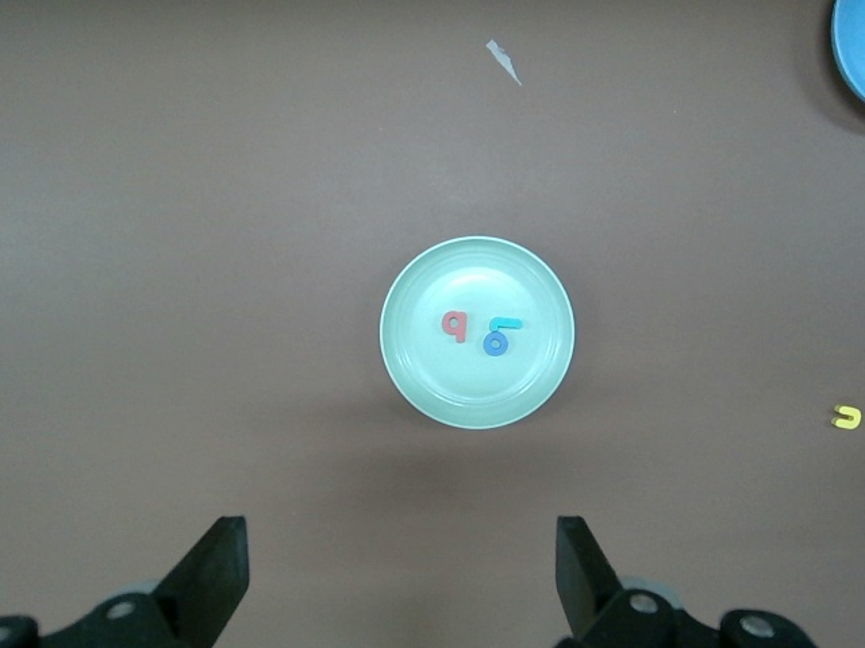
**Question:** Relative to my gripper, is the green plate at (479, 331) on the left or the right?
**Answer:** right

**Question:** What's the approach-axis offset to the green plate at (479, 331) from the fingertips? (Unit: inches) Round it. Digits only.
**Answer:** 15

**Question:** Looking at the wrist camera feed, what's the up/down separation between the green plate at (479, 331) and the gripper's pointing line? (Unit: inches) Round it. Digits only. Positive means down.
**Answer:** -1

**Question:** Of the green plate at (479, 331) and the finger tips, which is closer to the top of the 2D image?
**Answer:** the green plate at (479, 331)

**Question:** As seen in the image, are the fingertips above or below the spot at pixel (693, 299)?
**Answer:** below

